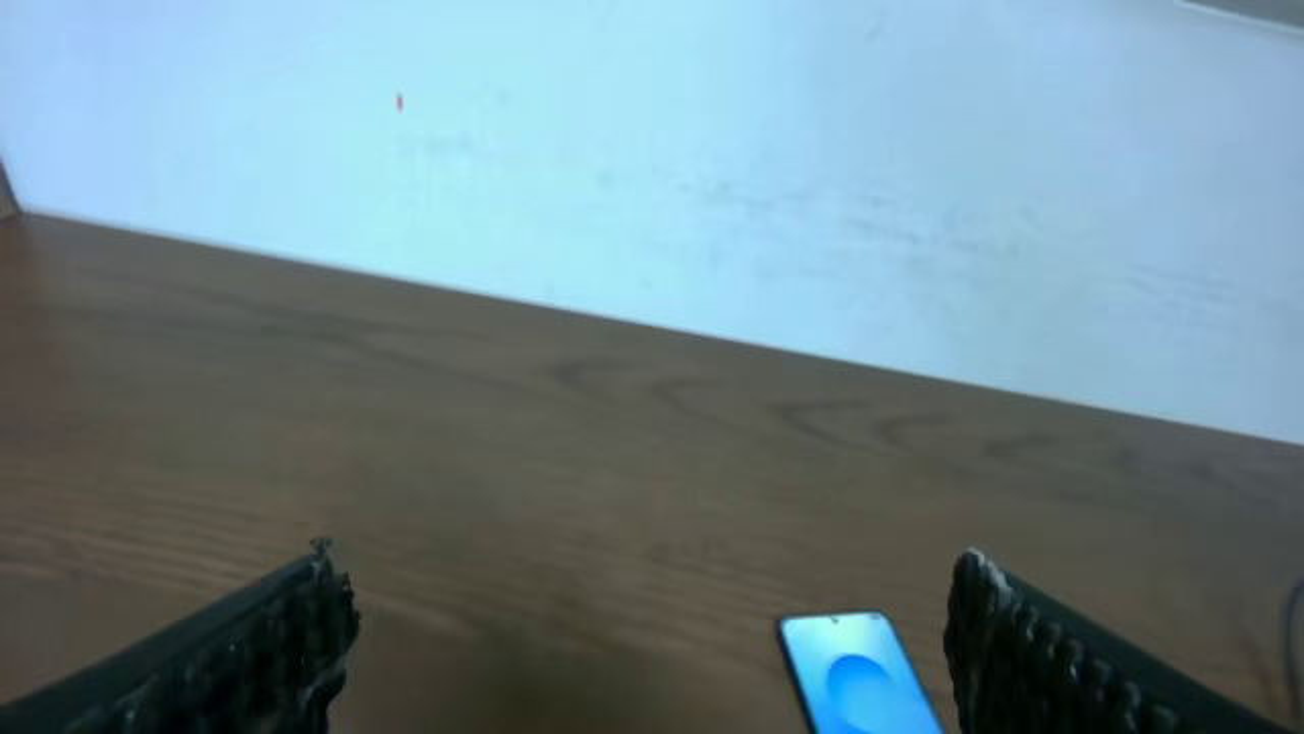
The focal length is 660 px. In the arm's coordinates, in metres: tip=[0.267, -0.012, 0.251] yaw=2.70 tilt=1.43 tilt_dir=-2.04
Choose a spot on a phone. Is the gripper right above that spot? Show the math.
Phone: pixel (848, 663)
Going straight down, the gripper lands: below the image
Error right in the image: about 0.161 m
Error up in the image: about 0.157 m
Image right, in the arm's axes = (cos(yaw), sin(yaw)) = (cos(2.70), sin(2.70)) = (-0.904, 0.427)
Image up, in the arm's axes = (-sin(yaw), cos(yaw)) = (-0.427, -0.904)
Move = error right * image right + error up * image up = 0.161 * (-0.904, 0.427) + 0.157 * (-0.427, -0.904) = (-0.213, -0.073) m
Goal = tip + move = (0.267, -0.012) + (-0.213, -0.073) = (0.054, -0.085) m
Length of the move = sqrt((-0.213)^2 + (-0.073)^2) = 0.225 m
Lined up (within 0.02 m)? 0.225 >= 0.02, so no
